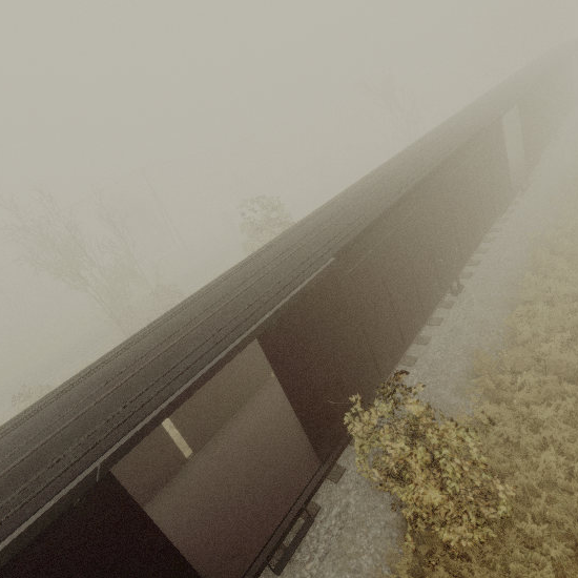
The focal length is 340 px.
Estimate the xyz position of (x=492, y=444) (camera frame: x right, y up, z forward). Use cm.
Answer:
(443, -340, 756)

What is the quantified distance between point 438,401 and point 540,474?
8.11 feet

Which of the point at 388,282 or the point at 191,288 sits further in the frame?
the point at 191,288

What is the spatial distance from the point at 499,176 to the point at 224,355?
14564mm

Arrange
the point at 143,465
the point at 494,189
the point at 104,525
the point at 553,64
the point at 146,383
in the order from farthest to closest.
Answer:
the point at 553,64
the point at 494,189
the point at 143,465
the point at 146,383
the point at 104,525

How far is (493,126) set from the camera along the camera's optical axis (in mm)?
13808

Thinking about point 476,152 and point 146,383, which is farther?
point 476,152

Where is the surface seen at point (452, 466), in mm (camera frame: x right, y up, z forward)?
(2390, -2610, 5048)

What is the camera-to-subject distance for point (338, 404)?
7.22 m

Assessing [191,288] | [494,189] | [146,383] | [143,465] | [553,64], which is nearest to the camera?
[146,383]

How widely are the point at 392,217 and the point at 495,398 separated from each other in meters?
5.44

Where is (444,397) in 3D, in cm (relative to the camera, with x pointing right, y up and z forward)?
(406, -287, 905)

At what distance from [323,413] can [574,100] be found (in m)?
32.1

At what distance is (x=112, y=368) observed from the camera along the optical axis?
561cm

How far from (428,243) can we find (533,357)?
159 inches

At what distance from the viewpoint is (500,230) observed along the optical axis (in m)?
15.8

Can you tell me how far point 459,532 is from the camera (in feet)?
18.1

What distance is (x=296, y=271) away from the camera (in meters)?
6.81

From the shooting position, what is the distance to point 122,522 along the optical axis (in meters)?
4.17

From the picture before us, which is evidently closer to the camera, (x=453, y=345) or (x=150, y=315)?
(x=453, y=345)

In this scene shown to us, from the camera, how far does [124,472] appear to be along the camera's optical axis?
7.37 metres

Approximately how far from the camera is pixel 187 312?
6.67 m
